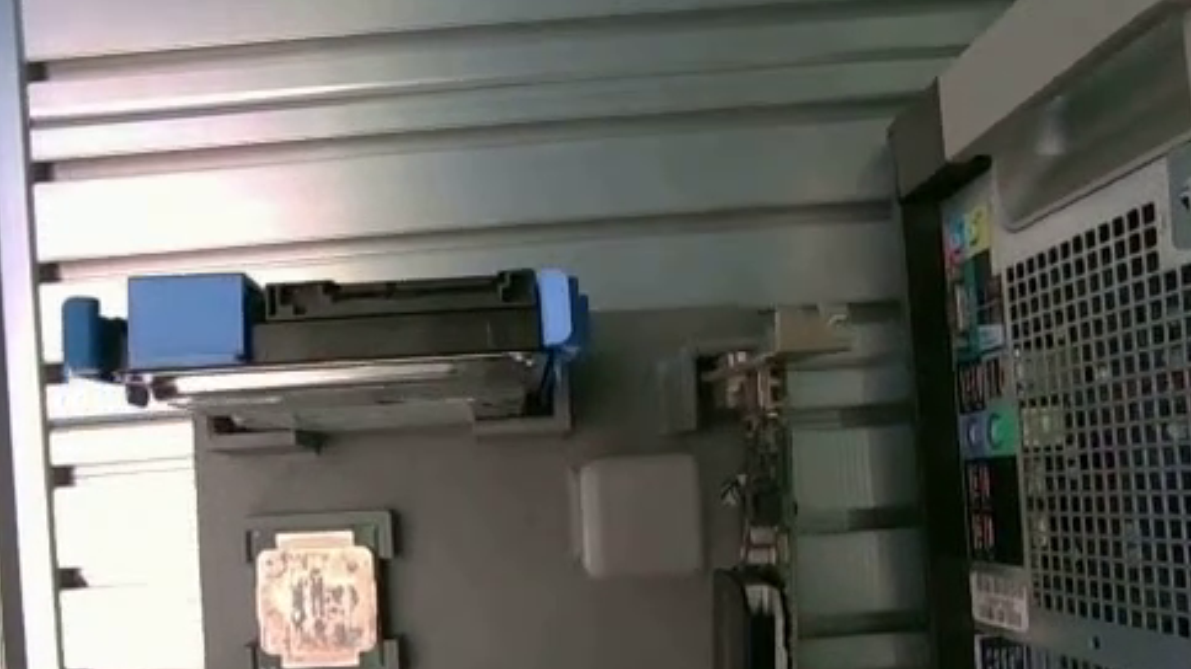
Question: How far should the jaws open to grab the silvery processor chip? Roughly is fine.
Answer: 4 cm

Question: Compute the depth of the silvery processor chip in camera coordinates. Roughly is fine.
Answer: 35 cm

